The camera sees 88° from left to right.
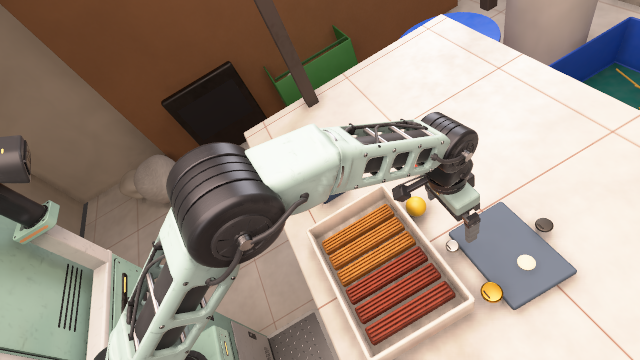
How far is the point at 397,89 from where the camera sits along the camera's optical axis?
1.250 m

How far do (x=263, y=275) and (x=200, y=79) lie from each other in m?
1.348

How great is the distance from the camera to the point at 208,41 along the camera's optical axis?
2.182 metres

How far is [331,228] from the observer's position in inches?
38.33

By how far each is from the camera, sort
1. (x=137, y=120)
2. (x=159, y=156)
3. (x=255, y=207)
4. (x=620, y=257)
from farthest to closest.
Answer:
(x=159, y=156)
(x=137, y=120)
(x=620, y=257)
(x=255, y=207)

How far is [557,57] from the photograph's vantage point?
6.046 ft

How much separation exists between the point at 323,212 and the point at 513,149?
0.576m

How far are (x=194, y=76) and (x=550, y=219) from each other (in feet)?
7.258

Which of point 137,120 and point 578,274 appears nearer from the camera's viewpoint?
point 578,274

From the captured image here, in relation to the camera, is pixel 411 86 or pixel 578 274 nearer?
pixel 578 274

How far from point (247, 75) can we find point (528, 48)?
5.875 feet

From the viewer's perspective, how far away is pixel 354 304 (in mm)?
824

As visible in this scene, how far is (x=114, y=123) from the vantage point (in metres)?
2.633

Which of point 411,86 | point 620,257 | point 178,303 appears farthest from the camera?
point 411,86

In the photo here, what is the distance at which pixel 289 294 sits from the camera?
1.777m

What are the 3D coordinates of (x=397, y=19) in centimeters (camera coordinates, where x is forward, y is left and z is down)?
(261.5, -60.9, -126.1)

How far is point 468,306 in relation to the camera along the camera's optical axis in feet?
2.281

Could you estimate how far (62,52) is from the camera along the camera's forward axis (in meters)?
1.916

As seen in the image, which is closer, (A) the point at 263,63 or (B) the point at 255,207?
(B) the point at 255,207

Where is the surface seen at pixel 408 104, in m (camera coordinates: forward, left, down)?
(1.185, -0.315, -0.269)

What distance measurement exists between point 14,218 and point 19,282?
4.66 inches

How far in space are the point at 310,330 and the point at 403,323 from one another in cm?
83.3

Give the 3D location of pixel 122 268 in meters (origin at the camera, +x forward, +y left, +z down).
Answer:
(0.767, 0.455, 0.204)
